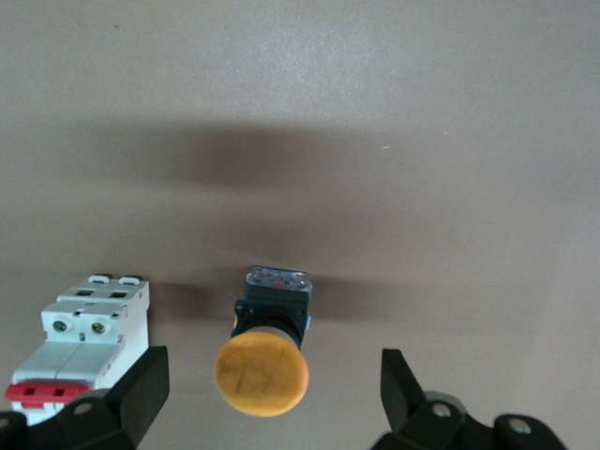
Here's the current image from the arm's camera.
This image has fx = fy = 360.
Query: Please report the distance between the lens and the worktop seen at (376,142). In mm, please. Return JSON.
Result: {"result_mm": 197}
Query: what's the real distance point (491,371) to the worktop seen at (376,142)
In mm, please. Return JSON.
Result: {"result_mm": 178}
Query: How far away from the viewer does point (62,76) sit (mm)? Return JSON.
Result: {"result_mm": 179}
